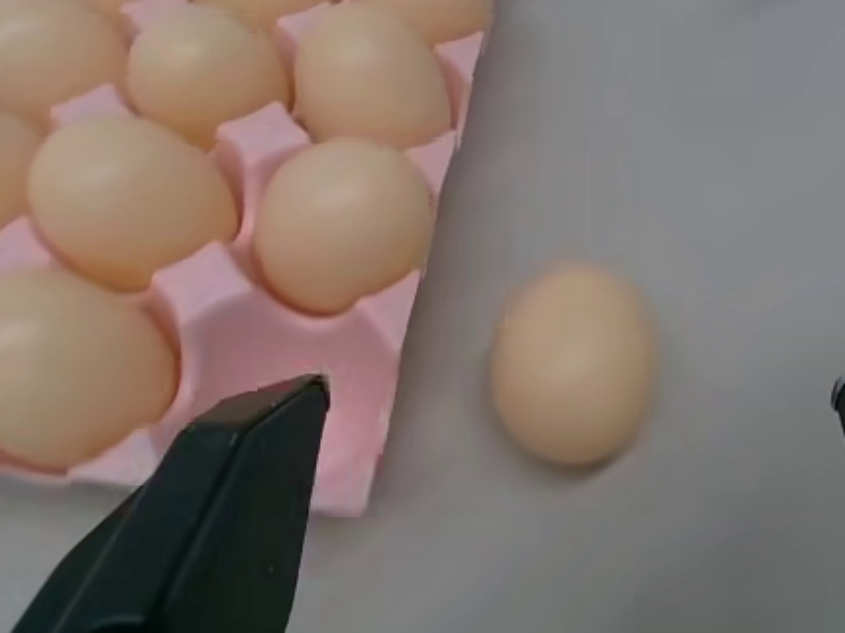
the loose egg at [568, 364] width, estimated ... 3.5 centimeters.
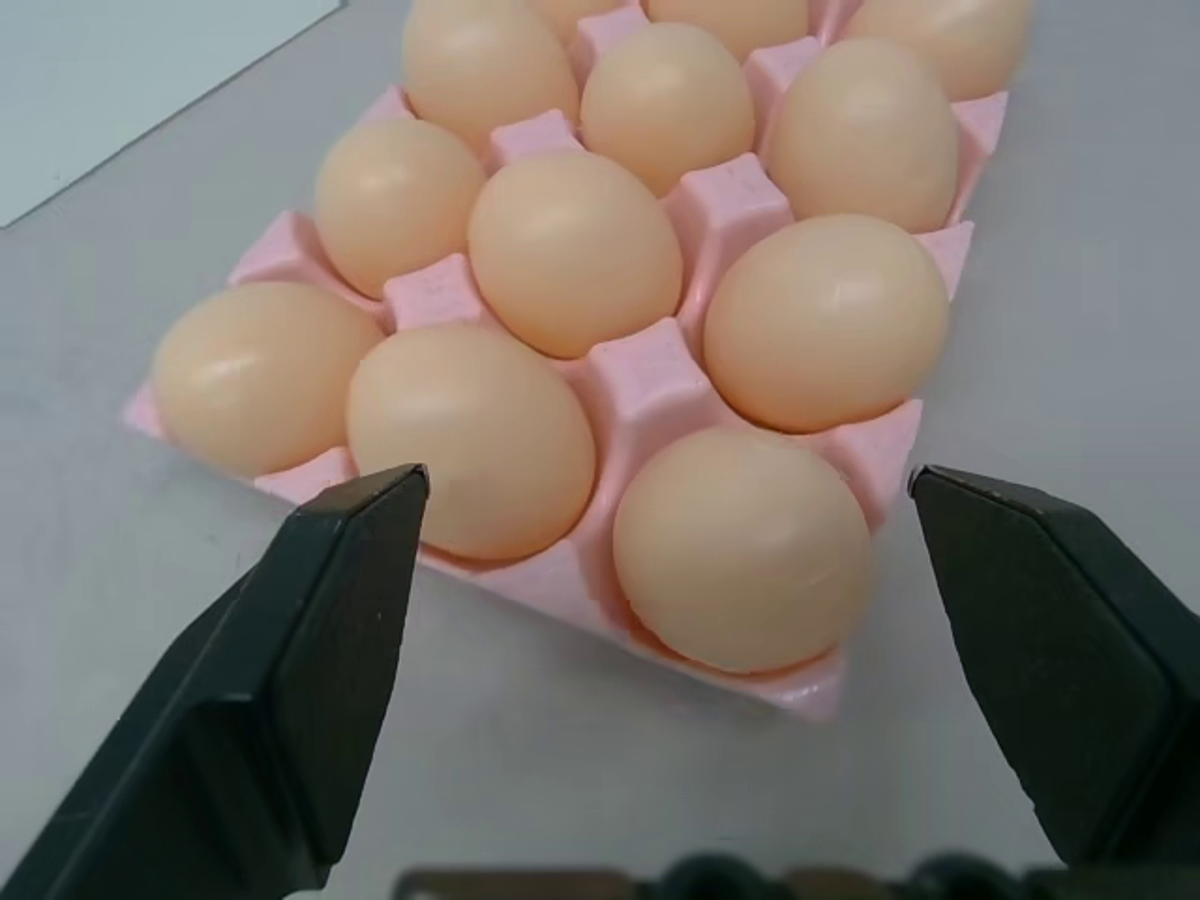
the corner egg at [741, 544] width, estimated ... 3.8 centimeters.
